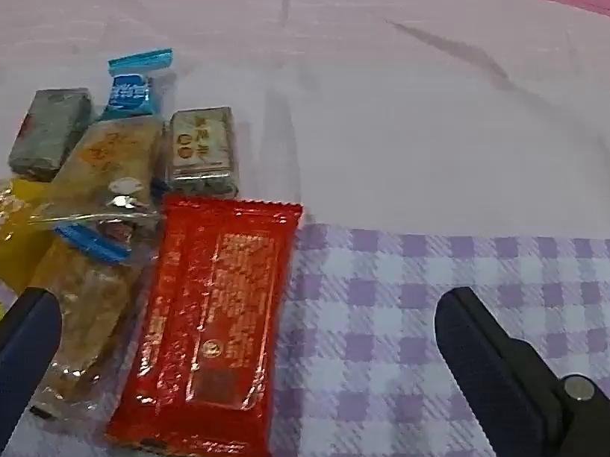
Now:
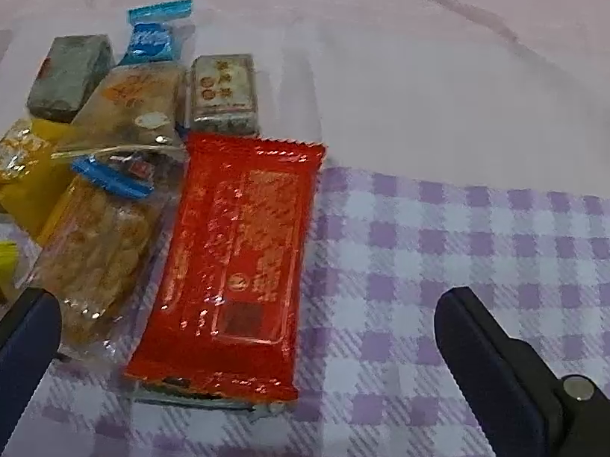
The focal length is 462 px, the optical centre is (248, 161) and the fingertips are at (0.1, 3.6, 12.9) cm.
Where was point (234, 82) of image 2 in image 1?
[211, 139]
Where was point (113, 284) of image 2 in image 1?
[93, 346]
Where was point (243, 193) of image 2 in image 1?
[218, 257]
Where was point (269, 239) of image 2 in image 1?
[243, 305]
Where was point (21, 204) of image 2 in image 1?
[5, 264]
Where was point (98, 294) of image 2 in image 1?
[79, 355]
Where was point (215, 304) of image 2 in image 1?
[190, 369]
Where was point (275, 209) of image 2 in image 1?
[250, 274]
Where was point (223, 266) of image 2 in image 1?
[197, 332]
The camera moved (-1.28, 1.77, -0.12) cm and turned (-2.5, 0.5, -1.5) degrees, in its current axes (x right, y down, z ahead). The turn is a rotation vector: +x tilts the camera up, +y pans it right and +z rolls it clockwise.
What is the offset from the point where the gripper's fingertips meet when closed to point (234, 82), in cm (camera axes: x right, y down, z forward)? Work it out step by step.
Match in image 1: (211, 139)
Lens distortion: small
Without the rotation = (211, 139) rotated by (2.5, -0.5, 1.5) degrees = (208, 118)
Parallax in y = 118 - 82 = 36 px
Pixels from centre = 118 - 161 = -43 px
Depth = (focal length * move down - pixels from centre * move ahead) / parallax = (462 * 1.77 - (-43) * (-0.12)) / 36 = (817.74 - 5.16) / 36 = 812.58 / 36 = 22.6 cm
Right of the camera = (x - centre x) * depth / focal length = (234 - 248) * 22.6 / 462 = -0.7 cm
Down from the camera = (y - centre y) * depth / focal length = (82 - 161) * 22.6 / 462 = -3.9 cm
From the fingertips = (right, down, depth) - fingertips = (-0.7, -3.9, 22.6) - (0.1, 3.6, 12.9) = (-0.8, -7.5, 9.7) cm
Between the fingers? no
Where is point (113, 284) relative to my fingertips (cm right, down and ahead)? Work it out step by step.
Match in image 1: (93, 346)
Lens distortion: too large to triangulate
Depth ≈ 17.5 cm
Right of the camera ≈ -5.4 cm
Down from the camera ≈ 4.9 cm
From the fingertips = (right, down, depth) - fingertips = (-5.4, 4.9, 17.5) - (0.1, 3.6, 12.9) = (-5.5, 1.3, 4.6) cm
Between the fingers? no
